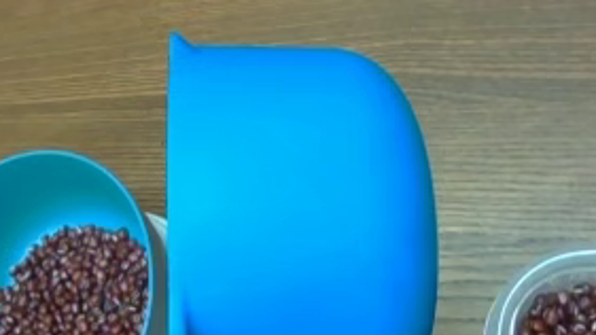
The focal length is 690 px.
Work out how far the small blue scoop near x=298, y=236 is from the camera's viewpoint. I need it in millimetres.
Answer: I'd say 91 mm.
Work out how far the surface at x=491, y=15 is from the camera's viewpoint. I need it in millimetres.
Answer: I'd say 437 mm.
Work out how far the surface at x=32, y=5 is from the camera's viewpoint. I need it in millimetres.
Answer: I'd say 565 mm.
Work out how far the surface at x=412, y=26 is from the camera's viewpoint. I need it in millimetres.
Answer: I'd say 450 mm.
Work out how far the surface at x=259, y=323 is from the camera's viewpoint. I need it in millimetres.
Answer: I'd say 90 mm.
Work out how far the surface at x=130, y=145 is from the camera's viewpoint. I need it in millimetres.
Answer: I'd say 478 mm.
